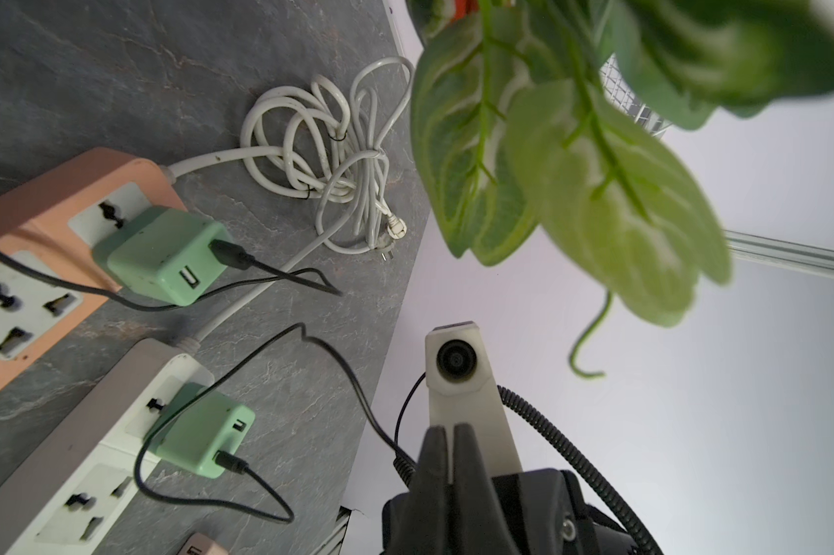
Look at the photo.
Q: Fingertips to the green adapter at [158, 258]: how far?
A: Approx. 0.153 metres.
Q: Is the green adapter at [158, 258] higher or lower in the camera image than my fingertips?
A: Higher.
